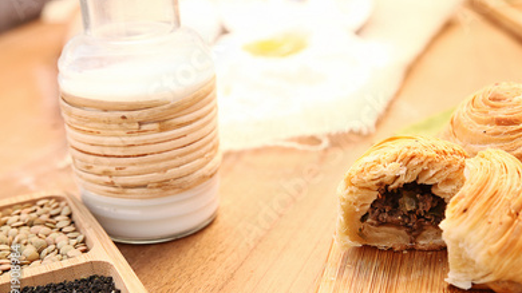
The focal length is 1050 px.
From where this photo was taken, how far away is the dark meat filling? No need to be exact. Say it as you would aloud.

Fifty-one centimetres

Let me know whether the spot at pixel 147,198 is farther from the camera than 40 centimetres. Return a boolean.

True

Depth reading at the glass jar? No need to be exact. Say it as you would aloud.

Fifty-one centimetres

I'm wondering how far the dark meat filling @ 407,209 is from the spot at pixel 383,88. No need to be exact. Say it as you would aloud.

Twenty-four centimetres

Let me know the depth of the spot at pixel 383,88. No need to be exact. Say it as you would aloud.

Seventy-four centimetres

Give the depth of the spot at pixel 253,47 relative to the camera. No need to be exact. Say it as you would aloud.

Seventy-seven centimetres

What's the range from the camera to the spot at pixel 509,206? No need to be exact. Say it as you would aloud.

Forty-seven centimetres

